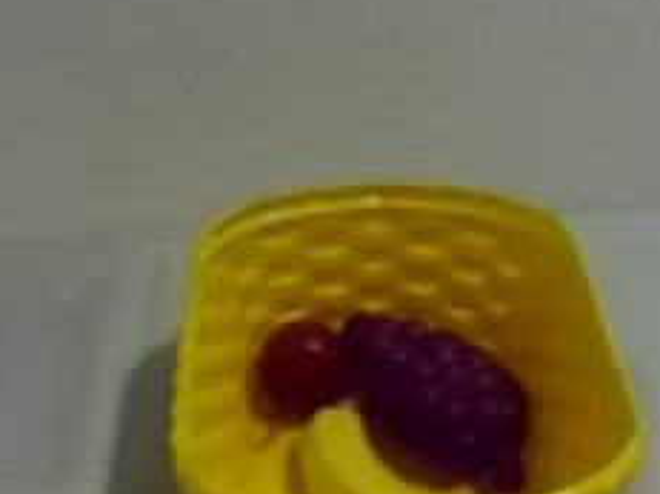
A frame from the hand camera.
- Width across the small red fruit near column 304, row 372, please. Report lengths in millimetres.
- Something like 45 millimetres.
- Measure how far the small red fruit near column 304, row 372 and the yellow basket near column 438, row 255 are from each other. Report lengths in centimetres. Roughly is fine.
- 10 centimetres or so.
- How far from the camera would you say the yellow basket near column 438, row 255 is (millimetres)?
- Looks like 595 millimetres.
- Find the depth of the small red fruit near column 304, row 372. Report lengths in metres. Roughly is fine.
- That's 0.58 metres.
